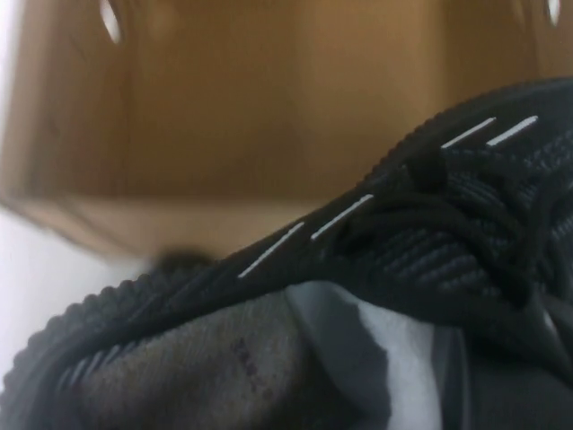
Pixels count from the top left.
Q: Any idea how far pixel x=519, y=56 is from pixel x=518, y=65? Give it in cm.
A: Approximately 0.8 cm
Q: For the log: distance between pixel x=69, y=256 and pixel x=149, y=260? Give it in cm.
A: Approximately 6.2 cm
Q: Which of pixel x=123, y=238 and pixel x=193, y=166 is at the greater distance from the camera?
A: Pixel x=193, y=166
